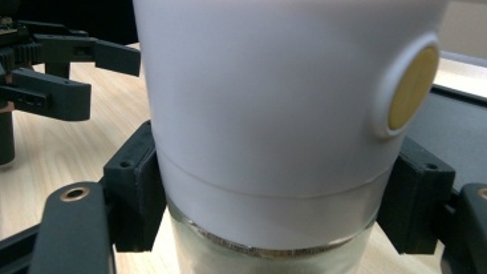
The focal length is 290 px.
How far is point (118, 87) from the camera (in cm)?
37.2
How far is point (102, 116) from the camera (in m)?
0.309
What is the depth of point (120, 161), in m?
0.072
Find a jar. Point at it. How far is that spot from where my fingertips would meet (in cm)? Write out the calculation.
Where the fingertips would meet: at (258, 131), depth ≈ 11.2 cm
Jar: at (274, 88), depth ≈ 4.4 cm
Forward = object depth - fingertip depth = 4.4 - 11.2 = -6.8 cm
Right of the fingertips ≈ -0.3 cm
Down from the fingertips ≈ -1.0 cm
Straight-line distance = √(forward² + right² + down²) = √((-6.8)² + (-0.3)² + (-1.0)²) = 6.9 cm
